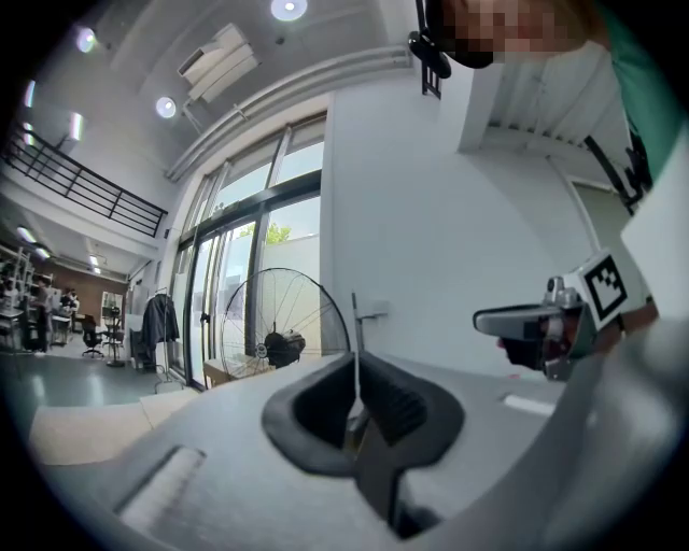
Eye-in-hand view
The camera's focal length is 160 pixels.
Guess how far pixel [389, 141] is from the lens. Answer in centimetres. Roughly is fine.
127 cm
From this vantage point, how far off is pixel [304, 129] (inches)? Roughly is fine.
93 in
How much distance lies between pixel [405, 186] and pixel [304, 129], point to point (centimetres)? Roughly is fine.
268 cm
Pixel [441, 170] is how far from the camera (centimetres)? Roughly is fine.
107 cm
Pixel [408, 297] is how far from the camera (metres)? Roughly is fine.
0.91 m
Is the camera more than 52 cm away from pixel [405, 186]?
yep
